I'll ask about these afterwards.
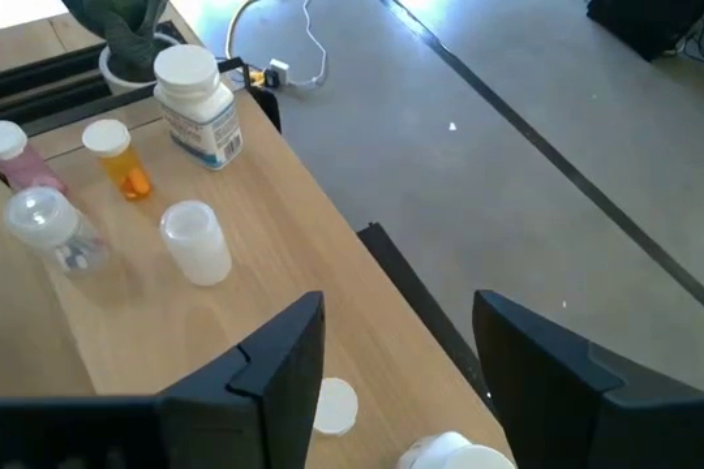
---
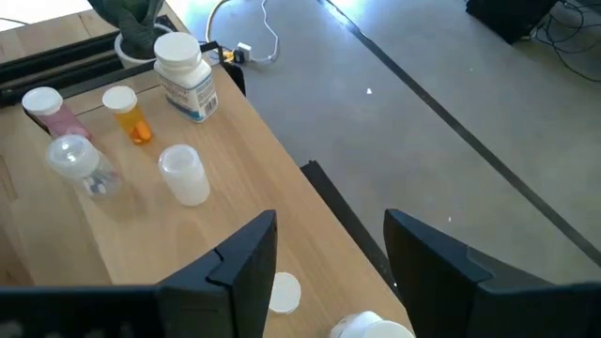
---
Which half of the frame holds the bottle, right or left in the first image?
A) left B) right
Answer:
A
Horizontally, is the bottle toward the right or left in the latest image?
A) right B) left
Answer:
B
